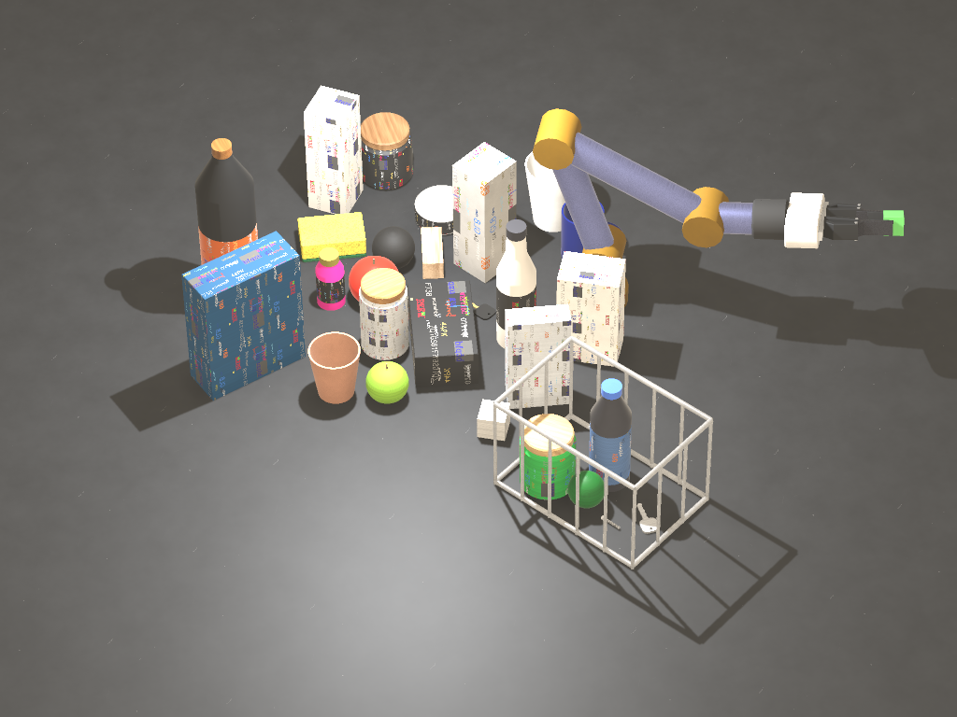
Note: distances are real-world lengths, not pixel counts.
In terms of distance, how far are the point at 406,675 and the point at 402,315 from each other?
631mm

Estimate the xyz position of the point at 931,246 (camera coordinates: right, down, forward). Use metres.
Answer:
(0.703, -0.175, 5.680)

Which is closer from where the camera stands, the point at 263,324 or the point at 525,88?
the point at 263,324

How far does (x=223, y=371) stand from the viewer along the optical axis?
5.427 m

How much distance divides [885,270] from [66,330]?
4.135 feet

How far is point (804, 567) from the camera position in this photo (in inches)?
205.26

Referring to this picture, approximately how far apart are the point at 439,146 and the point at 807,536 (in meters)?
1.000

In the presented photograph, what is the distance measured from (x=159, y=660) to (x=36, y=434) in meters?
0.484

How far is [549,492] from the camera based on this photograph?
17.207 ft

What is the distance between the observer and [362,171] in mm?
5750

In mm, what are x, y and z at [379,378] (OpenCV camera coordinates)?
(-146, 30, 5410)

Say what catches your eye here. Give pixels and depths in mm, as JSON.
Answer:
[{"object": "box", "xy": [244, 315], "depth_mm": 5377}]

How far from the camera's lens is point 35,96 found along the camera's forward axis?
5.945m

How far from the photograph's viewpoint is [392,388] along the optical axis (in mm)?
5409

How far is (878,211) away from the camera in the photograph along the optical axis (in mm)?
5389

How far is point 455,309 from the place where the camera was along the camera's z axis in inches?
216.44

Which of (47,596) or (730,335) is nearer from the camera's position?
(47,596)
